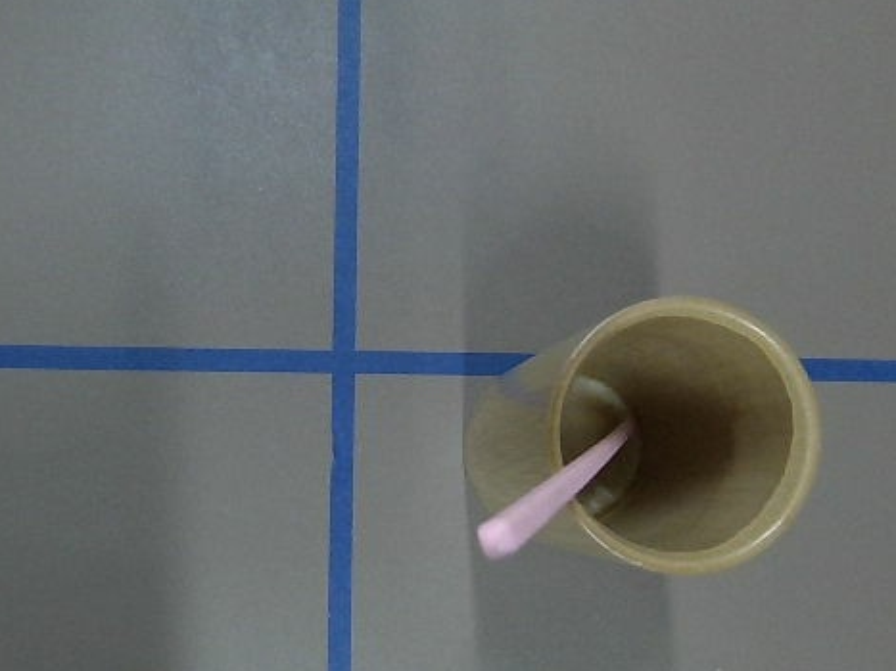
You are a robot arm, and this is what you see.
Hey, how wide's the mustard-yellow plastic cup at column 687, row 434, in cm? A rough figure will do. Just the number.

8

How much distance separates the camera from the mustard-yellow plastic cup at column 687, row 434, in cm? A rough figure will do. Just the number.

34

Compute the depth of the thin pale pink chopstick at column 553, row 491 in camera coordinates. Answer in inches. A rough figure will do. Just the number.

9

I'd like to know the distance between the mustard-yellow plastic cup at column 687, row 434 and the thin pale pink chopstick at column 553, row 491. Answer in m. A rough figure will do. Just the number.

0.14

